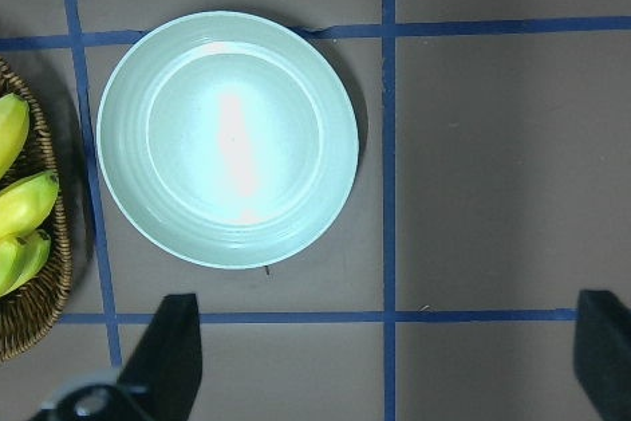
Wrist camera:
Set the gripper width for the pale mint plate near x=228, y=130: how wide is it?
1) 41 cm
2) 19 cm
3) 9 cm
2)
